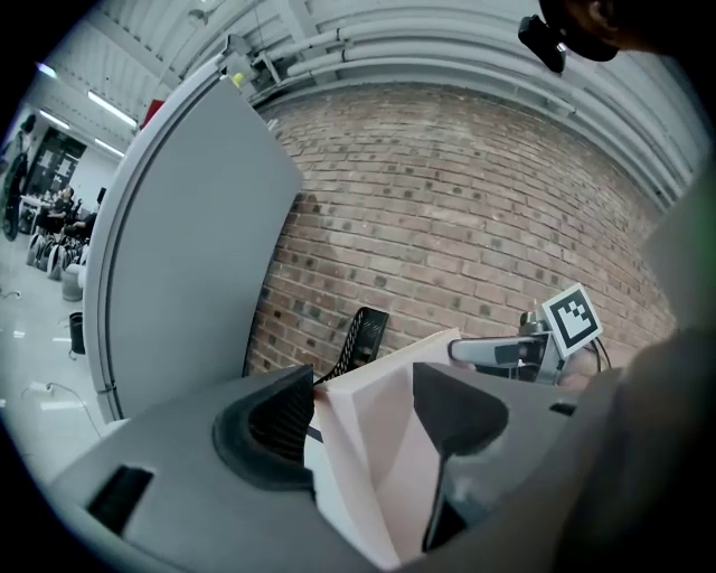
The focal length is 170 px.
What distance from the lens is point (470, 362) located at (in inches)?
6.32

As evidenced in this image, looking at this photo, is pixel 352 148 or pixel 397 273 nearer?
pixel 397 273

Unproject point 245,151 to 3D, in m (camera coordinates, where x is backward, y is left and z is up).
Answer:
(-0.364, 0.338, 0.391)

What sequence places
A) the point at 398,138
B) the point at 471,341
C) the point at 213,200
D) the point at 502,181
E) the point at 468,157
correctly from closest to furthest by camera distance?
the point at 471,341, the point at 213,200, the point at 502,181, the point at 468,157, the point at 398,138

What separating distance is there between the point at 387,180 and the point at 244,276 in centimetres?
65.2

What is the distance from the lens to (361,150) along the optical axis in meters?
0.670

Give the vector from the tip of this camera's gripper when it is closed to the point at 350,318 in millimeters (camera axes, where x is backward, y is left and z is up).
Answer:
(-469, 41, -67)

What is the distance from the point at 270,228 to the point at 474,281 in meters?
0.742

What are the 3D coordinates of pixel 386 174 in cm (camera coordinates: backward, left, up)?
(-62.2, -10.9, 45.5)

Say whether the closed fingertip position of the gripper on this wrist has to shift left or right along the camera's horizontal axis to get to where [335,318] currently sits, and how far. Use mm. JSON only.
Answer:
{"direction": "left", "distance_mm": 98}

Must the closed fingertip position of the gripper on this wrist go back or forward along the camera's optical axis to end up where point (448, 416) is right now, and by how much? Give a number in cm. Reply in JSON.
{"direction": "back", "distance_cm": 5.3}

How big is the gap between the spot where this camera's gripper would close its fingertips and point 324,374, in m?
0.557

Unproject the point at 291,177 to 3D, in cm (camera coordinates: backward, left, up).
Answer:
(-57.5, 27.1, 42.1)

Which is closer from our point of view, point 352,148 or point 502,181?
point 502,181

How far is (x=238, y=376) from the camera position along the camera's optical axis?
0.562m

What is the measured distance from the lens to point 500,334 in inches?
17.74

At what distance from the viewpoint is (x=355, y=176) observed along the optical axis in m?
0.656

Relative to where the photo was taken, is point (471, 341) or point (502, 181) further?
point (502, 181)

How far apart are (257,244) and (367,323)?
1.553 feet

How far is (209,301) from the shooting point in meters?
0.408

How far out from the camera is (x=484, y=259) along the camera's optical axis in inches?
19.46

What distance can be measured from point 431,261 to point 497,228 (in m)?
0.284

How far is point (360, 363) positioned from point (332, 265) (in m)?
0.362

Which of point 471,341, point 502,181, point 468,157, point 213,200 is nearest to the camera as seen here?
point 471,341

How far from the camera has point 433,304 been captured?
521 millimetres

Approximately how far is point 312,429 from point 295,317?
41.7 centimetres

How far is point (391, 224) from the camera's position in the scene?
590mm
